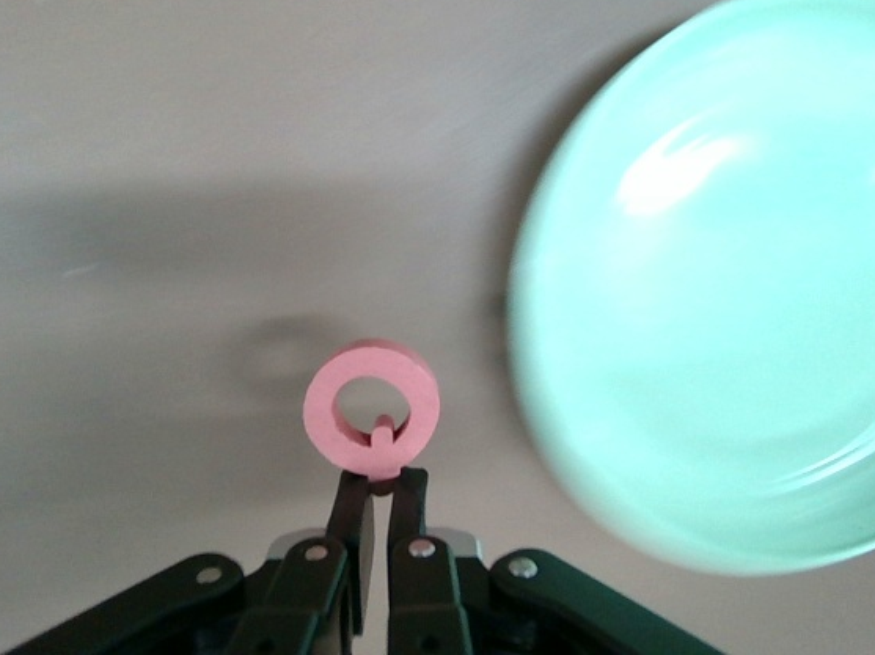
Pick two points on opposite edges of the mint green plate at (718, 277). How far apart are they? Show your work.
True span ≈ 19.5 cm
Opposite edges: (717, 5), (717, 570)
Span in pixels = 570 − 5 = 565 px
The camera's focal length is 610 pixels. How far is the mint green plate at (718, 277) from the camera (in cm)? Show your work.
Distance = focal length × true span ÷ span in pixels = 610 × 19.5 ÷ 565 = 21.1 cm
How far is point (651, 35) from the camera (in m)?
0.21
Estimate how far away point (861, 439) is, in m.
0.23
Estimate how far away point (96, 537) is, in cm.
21.4
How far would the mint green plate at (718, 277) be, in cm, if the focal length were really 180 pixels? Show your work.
Distance = focal length × true span ÷ span in pixels = 180 × 19.5 ÷ 565 = 6.2 cm
